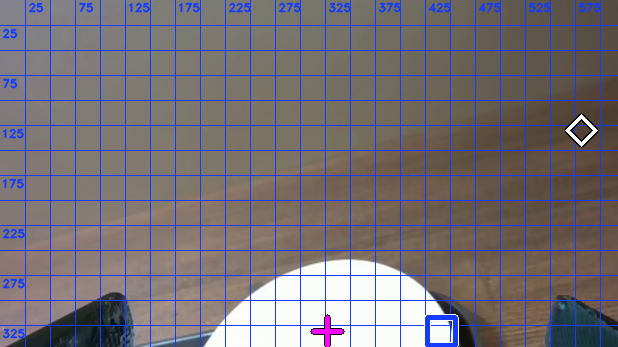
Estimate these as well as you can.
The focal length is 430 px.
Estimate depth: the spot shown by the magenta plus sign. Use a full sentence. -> The camera is separated from the spot shown by the magenta plus sign by 0.326 m.
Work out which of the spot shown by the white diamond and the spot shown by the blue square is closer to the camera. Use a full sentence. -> Of the spot shown by the white diamond and the spot shown by the blue square, the shallower in depth is the spot shown by the blue square.
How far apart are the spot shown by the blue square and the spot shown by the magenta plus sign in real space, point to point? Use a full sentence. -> The spot shown by the blue square and the spot shown by the magenta plus sign sit about 0.090 m from each other.
